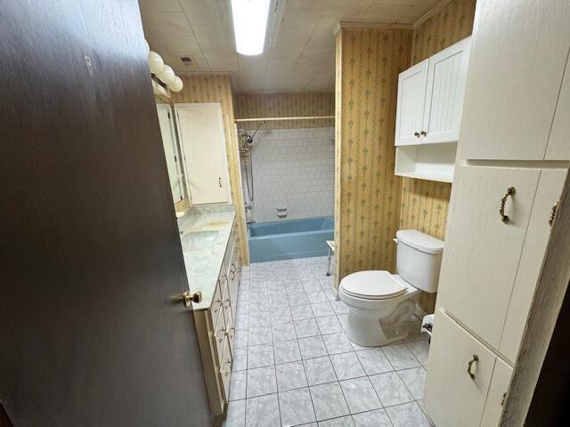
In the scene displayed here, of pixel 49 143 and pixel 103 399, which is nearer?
pixel 49 143

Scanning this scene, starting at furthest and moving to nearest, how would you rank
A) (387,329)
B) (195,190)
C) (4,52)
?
1. (195,190)
2. (387,329)
3. (4,52)

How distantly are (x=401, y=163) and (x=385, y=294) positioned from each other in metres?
1.11

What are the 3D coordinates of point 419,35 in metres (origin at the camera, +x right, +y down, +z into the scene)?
(1.05, -1.41, 1.88)

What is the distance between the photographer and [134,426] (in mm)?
541

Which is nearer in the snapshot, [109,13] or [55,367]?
[55,367]

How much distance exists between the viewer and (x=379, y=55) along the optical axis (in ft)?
6.38

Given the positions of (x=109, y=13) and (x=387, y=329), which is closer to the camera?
(x=109, y=13)

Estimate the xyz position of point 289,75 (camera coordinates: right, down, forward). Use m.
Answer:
(0.05, -1.65, 2.85)

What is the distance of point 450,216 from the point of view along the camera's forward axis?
108 cm

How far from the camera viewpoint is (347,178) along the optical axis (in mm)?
2172

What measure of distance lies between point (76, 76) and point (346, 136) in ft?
6.28

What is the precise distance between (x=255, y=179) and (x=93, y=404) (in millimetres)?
3669

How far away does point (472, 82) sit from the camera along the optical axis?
2.94 feet

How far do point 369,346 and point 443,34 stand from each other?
92.3 inches

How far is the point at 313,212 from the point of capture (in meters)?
4.26

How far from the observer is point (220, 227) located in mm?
2402

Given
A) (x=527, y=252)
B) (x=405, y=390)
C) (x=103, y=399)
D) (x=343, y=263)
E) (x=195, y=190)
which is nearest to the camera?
(x=103, y=399)

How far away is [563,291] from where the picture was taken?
0.34 meters

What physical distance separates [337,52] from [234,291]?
2270 mm

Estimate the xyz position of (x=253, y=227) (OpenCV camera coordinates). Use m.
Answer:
(-0.54, 0.23, 4.05)

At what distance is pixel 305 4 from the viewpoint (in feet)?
5.03

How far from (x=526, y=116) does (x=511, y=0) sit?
14.3 inches
